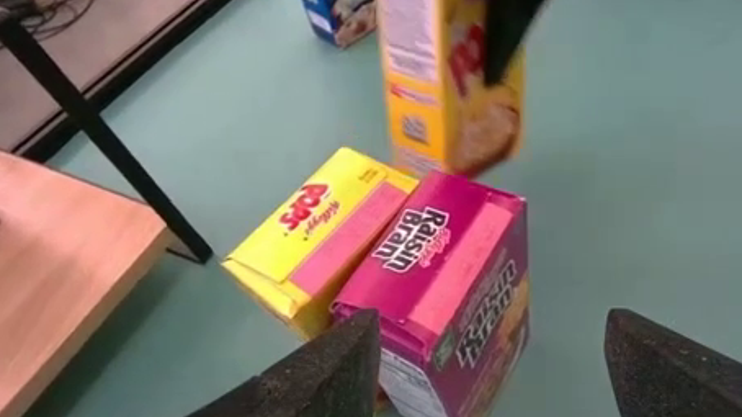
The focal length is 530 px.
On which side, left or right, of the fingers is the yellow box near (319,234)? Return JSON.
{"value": "left"}

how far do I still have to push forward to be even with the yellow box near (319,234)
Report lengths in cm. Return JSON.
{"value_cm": 9.1}

